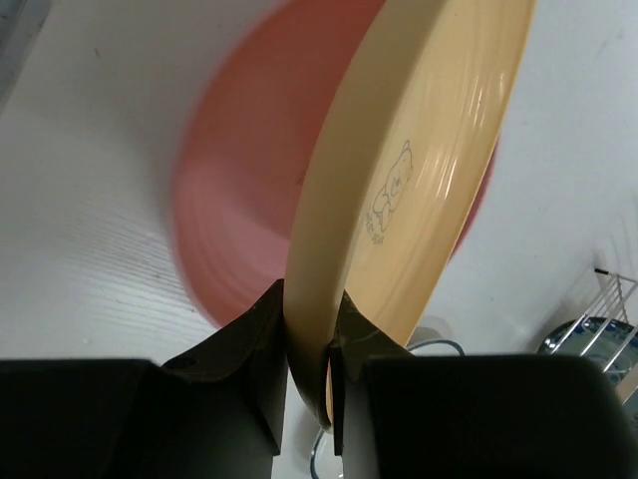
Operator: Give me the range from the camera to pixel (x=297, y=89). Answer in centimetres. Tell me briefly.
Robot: I'd estimate 18 cm.
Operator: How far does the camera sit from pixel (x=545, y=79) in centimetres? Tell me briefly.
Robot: About 27 cm from the camera.
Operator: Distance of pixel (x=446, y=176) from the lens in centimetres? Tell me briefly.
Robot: Its depth is about 22 cm.
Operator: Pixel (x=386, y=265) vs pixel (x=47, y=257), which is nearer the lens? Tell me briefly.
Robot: Pixel (x=47, y=257) is nearer.
